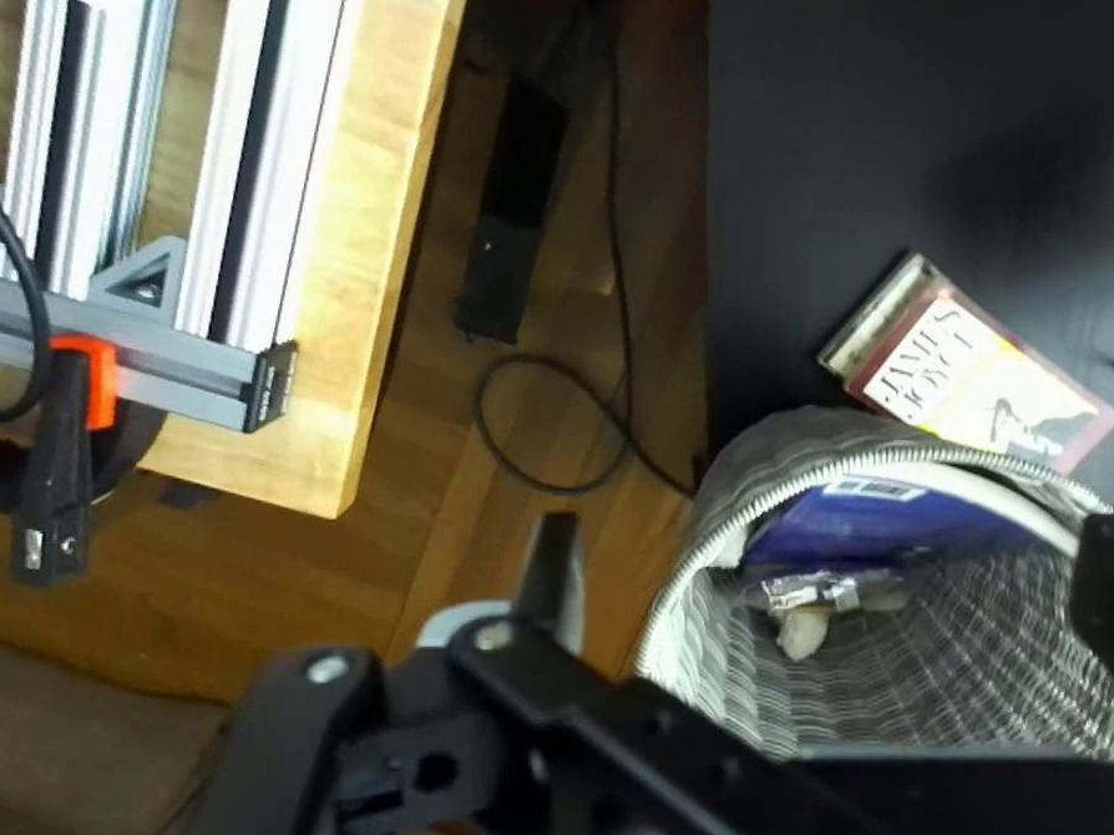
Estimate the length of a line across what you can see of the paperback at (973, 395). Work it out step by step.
Real span ≈ 19.3 cm
Edge pixels: (861, 305), (1068, 471)
Apparent span = √((1068 − 861)² + (471 − 305)²) = 265 px
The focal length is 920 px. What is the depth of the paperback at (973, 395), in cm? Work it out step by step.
Distance = focal length × real span ÷ apparent span = 920 × 19.3 ÷ 265 = 67.0 cm
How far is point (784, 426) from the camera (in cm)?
64.8
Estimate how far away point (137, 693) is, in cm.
132.6
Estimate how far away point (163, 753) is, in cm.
123.0
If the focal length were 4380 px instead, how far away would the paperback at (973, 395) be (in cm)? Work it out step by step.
Distance = focal length × real span ÷ apparent span = 4380 × 19.3 ÷ 265 = 319.0 cm
